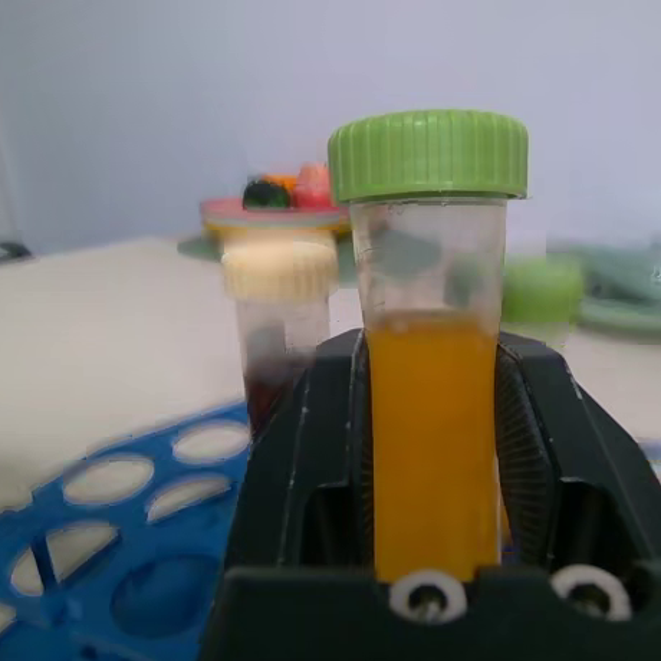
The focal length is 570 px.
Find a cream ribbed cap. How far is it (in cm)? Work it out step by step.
Location: (280, 269)
Edge pixels: (224, 269), (336, 269)
Size in pixels = 336 − 224 = 112 px
True size ≈ 3.2 cm
Depth = focal length × true size ÷ size in pixels = 570 × 3.2 ÷ 112 = 16.3 cm
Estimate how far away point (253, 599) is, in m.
0.057
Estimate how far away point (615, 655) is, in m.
0.050
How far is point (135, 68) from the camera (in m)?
0.861
